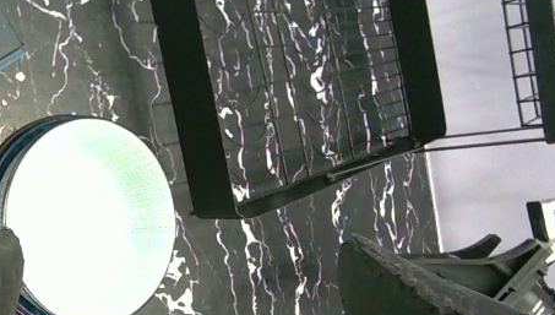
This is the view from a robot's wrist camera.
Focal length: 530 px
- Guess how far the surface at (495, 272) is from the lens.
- Roughly 509 millimetres
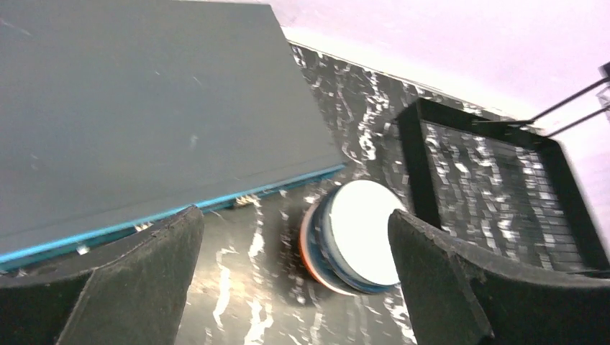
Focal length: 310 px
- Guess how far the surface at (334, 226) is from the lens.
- Roughly 299 millimetres
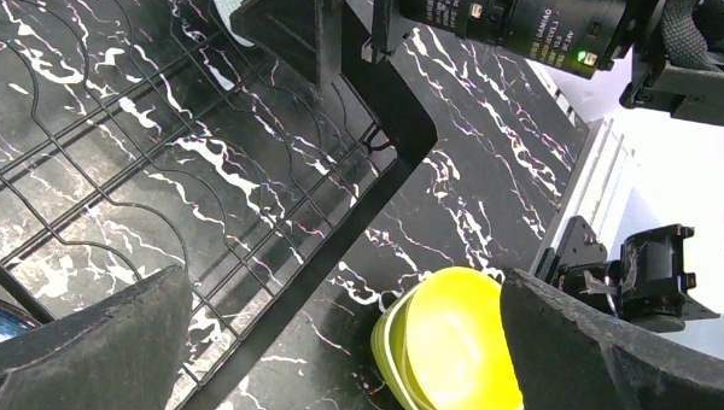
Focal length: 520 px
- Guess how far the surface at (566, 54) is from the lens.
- Roughly 246 millimetres
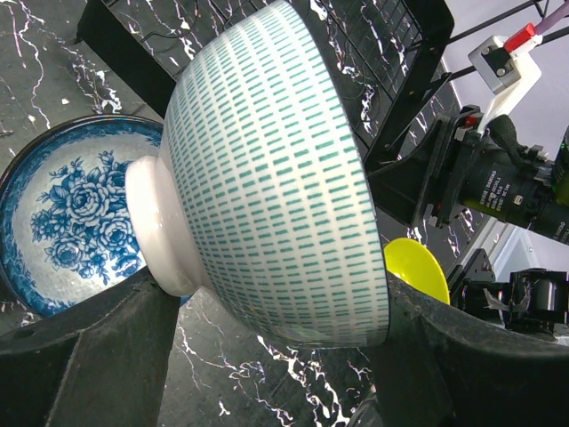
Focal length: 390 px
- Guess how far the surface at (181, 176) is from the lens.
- Roughly 97 millimetres
